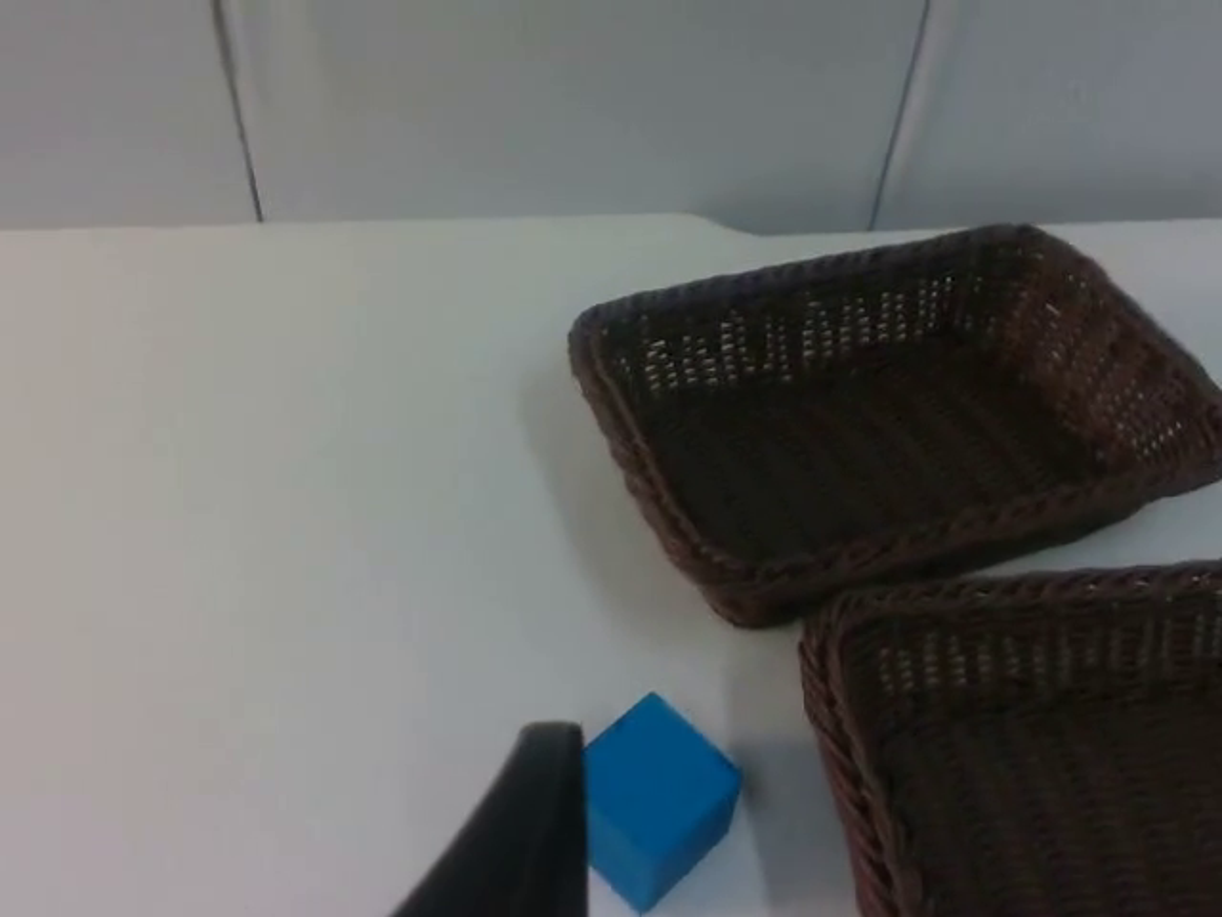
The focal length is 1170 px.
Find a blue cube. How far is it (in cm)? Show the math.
Location: (659, 784)
Edge pixels: (590, 744), (704, 857)
Apparent size = √((704 - 590)² + (857 - 744)²) = 161 px
Real size ≈ 6.3 cm
Depth = focal length · real size / apparent size = 1170 · 6.3 / 161 = 45.8 cm
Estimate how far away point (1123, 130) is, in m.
0.761
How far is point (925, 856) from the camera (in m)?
0.452
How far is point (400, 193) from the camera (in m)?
0.719
